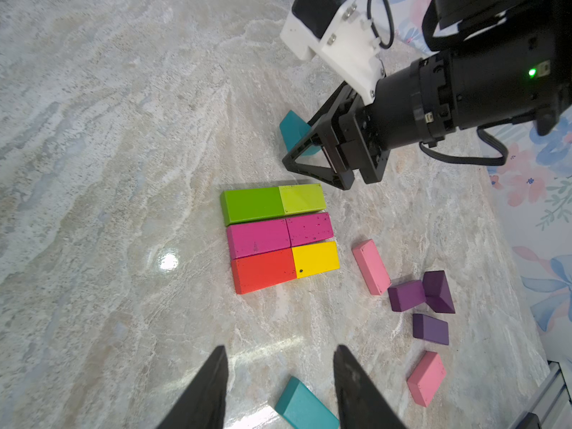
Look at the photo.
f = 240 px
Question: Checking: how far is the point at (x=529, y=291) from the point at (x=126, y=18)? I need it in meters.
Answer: That's roughly 0.884 m.

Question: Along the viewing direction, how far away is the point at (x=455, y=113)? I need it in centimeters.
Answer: It's about 17.3 cm away.

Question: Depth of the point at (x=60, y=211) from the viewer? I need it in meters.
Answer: I'd say 0.170 m.

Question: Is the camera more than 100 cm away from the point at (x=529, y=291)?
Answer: No

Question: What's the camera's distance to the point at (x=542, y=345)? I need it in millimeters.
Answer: The camera is 564 mm from the point at (x=542, y=345).

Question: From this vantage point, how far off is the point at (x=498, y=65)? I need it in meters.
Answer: The depth is 0.151 m.

